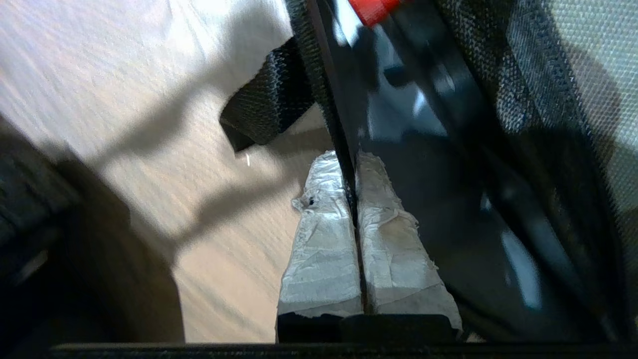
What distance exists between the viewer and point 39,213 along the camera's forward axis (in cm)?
24.7

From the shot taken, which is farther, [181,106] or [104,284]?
[104,284]

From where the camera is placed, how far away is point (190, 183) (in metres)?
0.309

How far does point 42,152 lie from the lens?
0.315m

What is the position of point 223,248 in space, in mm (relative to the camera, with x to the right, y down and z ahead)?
(-102, 72, 338)

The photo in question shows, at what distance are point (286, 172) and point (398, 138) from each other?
10.6 centimetres

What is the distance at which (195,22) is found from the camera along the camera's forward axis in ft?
0.811

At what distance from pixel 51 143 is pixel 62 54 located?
91 millimetres

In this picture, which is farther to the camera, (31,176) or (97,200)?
(97,200)

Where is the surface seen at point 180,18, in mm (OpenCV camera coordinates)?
(-108, -125, 247)

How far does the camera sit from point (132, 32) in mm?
256

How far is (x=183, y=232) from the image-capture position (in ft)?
1.102

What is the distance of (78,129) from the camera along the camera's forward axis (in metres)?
0.300

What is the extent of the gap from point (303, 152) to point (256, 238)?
108mm

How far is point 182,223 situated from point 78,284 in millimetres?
169

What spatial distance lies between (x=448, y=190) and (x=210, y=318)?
0.317 metres

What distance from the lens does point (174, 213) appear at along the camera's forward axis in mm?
327

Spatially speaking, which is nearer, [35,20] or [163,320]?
[35,20]

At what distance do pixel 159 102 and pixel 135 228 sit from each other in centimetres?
14.7

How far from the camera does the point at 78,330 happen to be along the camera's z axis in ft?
1.128

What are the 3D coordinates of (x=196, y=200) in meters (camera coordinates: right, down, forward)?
(-0.121, 0.020, 0.316)
